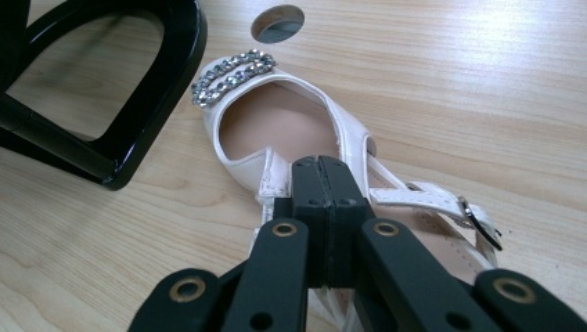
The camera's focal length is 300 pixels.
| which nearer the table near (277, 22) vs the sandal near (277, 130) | The sandal. |
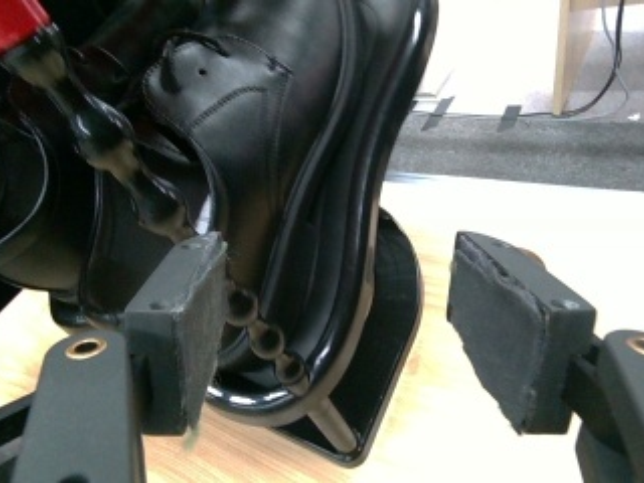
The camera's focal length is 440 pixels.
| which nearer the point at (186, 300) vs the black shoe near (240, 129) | The point at (186, 300). |
